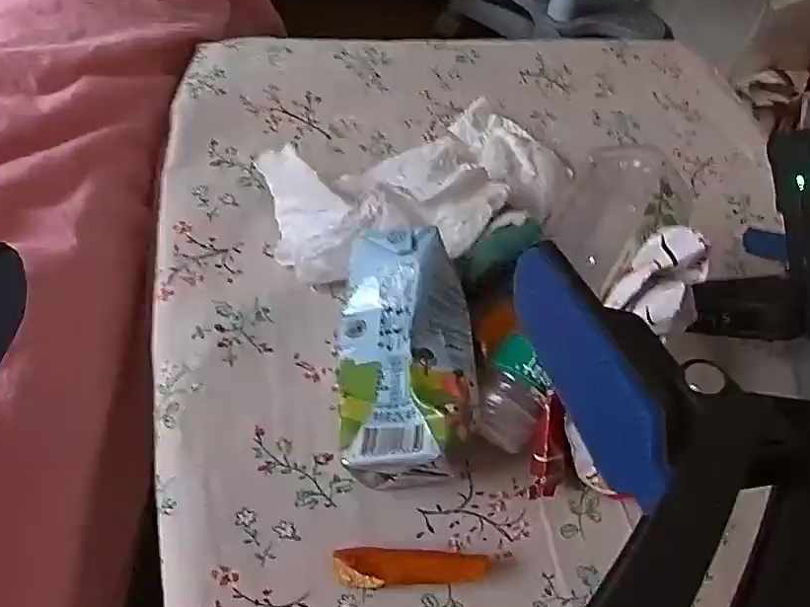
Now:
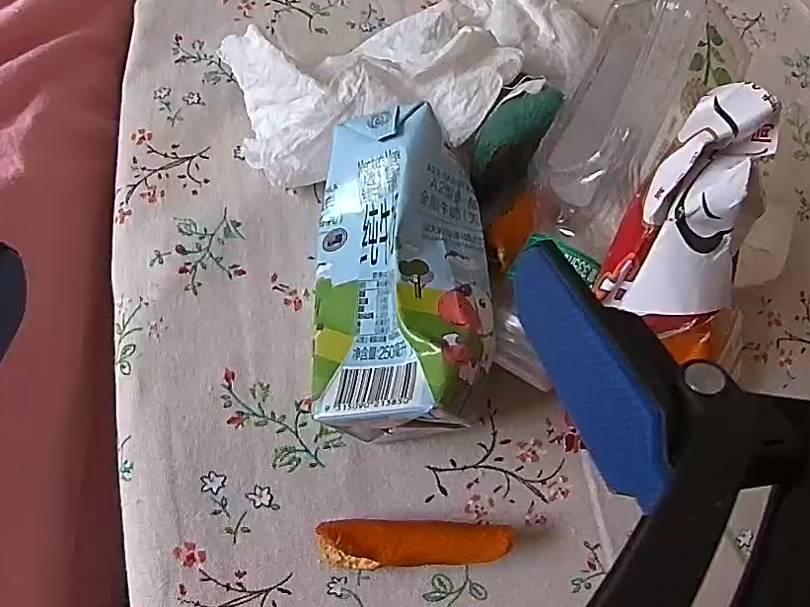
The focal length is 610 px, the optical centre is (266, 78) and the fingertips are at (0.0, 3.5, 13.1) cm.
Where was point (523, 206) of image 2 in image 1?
[502, 312]
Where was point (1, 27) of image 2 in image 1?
[56, 110]
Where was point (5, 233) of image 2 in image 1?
[59, 298]
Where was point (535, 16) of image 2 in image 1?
[520, 155]
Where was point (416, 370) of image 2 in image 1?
[424, 429]
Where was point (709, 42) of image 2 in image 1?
[662, 194]
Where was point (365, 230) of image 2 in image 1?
[382, 323]
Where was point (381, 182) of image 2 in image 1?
[397, 286]
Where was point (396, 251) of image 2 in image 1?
[409, 340]
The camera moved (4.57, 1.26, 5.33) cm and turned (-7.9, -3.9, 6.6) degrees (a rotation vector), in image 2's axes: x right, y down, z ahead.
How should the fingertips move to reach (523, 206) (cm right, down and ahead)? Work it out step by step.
Same point in image 1: (502, 312)
Lens distortion: too large to triangulate
Depth ≈ 22.6 cm
Right of the camera ≈ 10.4 cm
Down from the camera ≈ 5.2 cm
From the fingertips = (right, down, depth) − fingertips = (10.4, 5.2, 22.6) − (0.0, 3.5, 13.1) = (10.4, 1.7, 9.5) cm
Would closing now pinch that exact spot? no
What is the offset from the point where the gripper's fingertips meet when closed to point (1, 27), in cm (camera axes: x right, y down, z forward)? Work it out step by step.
Same point in image 1: (56, 110)
Lens distortion: too large to triangulate
Depth ≈ 33.5 cm
Right of the camera ≈ -15.6 cm
Down from the camera ≈ -3.0 cm
From the fingertips = (right, down, depth) − fingertips = (-15.6, -3.0, 33.5) − (0.0, 3.5, 13.1) = (-15.6, -6.5, 20.4) cm
Would closing now pinch that exact spot? no
